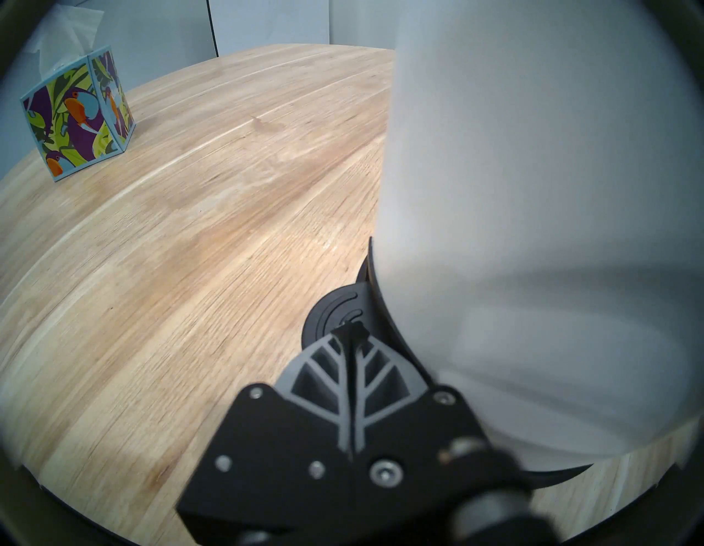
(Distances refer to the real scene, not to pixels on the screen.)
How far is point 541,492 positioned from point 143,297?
240mm

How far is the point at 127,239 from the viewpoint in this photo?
189 mm

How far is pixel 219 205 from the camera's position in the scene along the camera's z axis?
0.213 meters

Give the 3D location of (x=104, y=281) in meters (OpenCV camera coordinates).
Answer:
(-0.171, 0.011, 0.163)

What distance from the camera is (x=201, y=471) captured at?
0.049 m

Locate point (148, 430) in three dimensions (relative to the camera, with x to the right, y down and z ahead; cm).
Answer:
(-9.6, 7.9, 10.8)

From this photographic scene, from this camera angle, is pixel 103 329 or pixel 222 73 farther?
pixel 222 73

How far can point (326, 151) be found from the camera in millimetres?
272

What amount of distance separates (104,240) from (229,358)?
163mm

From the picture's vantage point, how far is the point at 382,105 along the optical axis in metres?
0.364

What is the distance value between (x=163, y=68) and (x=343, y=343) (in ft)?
7.381

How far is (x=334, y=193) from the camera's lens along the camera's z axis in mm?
225

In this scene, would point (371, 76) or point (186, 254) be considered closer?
point (186, 254)

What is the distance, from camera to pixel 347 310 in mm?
119

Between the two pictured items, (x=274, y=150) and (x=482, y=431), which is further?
(x=274, y=150)

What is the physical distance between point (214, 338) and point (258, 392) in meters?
0.084

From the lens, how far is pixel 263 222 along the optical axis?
0.201 m
